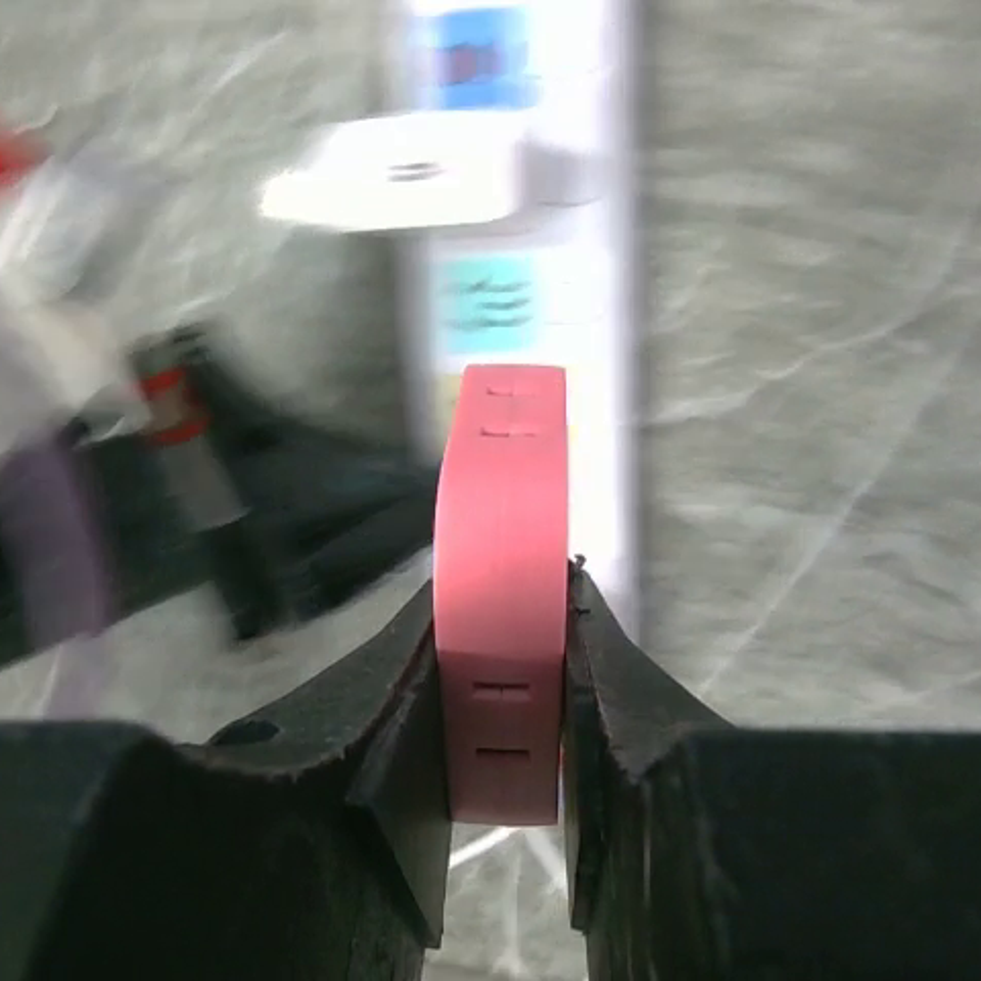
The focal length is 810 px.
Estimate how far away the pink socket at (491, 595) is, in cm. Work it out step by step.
Actual span ≈ 1.7 cm
Edges: (434, 595), (567, 595)
Apparent span = 567 − 434 = 133 px
Depth = focal length × actual span / apparent span = 810 × 1.7 / 133 = 10.4 cm
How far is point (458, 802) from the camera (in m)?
0.07
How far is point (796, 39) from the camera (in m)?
0.28
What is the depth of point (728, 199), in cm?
30.0
